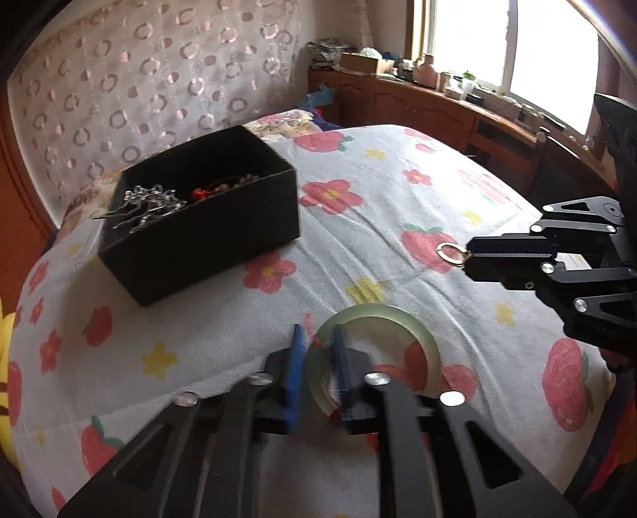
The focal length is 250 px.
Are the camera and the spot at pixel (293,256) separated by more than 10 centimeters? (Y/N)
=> Y
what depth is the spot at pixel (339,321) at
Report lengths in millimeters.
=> 131 millimeters
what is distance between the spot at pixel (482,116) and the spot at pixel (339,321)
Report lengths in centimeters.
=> 129.1 centimeters
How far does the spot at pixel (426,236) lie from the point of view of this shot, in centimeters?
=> 18.1 centimeters
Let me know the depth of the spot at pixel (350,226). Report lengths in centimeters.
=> 18.6 centimeters
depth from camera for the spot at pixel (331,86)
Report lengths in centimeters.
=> 152.6 centimeters
